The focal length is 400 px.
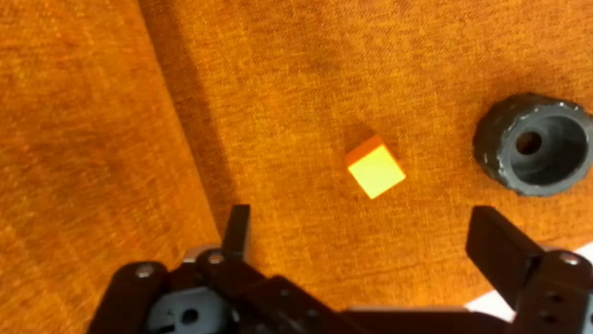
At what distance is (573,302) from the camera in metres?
0.092

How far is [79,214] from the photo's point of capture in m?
0.158

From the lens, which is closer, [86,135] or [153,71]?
[86,135]

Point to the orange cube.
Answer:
(376, 170)

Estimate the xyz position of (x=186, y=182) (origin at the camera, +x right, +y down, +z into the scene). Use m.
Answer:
(-0.063, 0.009, 0.228)

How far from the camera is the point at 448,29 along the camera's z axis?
0.777 ft

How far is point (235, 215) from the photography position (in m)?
0.143

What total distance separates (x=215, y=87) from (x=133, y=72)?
0.194 ft

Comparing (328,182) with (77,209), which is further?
(328,182)

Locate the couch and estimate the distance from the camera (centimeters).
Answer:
[288, 82], 24.8 centimeters

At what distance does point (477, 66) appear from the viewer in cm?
24.2

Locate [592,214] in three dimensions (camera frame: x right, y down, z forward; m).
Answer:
(0.195, 0.032, 0.268)

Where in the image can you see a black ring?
(506, 159)

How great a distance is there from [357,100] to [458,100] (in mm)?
61

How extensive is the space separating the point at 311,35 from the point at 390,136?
7.9 centimetres

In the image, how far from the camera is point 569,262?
115mm

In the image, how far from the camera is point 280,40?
0.795 feet

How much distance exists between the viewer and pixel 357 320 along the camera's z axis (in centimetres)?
9.1

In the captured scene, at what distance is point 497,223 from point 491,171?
10.8cm

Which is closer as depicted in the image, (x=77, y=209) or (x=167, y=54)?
(x=77, y=209)
